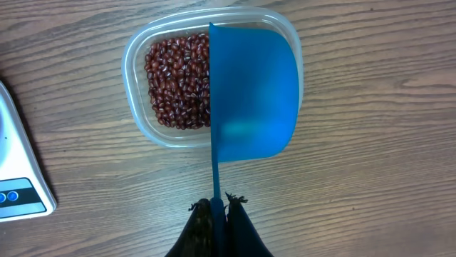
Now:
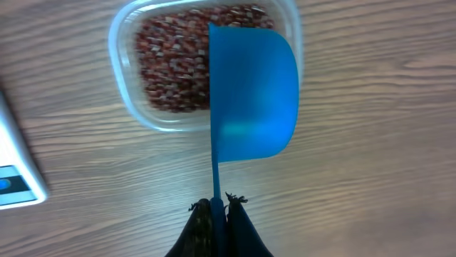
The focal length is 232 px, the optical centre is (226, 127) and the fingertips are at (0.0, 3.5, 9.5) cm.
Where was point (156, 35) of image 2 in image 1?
[166, 57]
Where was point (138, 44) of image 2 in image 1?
[150, 65]
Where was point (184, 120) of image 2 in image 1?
[190, 136]
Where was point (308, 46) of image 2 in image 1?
[309, 65]
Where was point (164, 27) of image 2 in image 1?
[174, 49]
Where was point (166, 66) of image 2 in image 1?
[175, 85]
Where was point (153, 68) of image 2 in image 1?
[163, 87]
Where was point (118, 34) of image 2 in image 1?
[131, 54]
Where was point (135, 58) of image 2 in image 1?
[146, 77]
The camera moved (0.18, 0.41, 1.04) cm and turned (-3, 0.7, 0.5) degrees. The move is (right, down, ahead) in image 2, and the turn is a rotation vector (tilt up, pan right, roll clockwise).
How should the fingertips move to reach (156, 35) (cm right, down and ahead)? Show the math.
Same point in image 1: (166, 57)
Lens distortion: small
With the camera's turn undone = (166, 57) rotated by (3, -0.7, -0.5) degrees = (161, 44)
Parallax in y = 44 - 35 = 9 px, too small to triangulate
Depth ~ 20.7 cm
Right of the camera = (x - centre x) * depth / focal length = (156 - 226) * 20.7 / 232 = -6.2 cm
Down from the camera = (y - centre y) * depth / focal length = (35 - 127) * 20.7 / 232 = -8.2 cm
Offset = (right, down, depth) - fingertips = (-6.2, -8.2, 20.7) - (0.0, 3.5, 9.5) = (-6.2, -11.7, 11.2) cm
If I closed now, would that point be between the fingertips? no
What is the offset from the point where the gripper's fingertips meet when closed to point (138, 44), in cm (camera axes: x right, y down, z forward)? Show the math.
Same point in image 1: (150, 65)
Lens distortion: small
With the camera's turn undone = (150, 65) rotated by (3, -0.7, -0.5) degrees = (145, 52)
Parallax in y = 52 - 44 = 8 px, too small to triangulate
Depth ~ 20.8 cm
Right of the camera = (x - centre x) * depth / focal length = (138 - 226) * 20.8 / 232 = -7.9 cm
Down from the camera = (y - centre y) * depth / focal length = (44 - 127) * 20.8 / 232 = -7.4 cm
Offset = (right, down, depth) - fingertips = (-7.9, -7.4, 20.8) - (0.0, 3.5, 9.5) = (-7.9, -10.9, 11.3) cm
If I closed now, would that point be between the fingertips? no
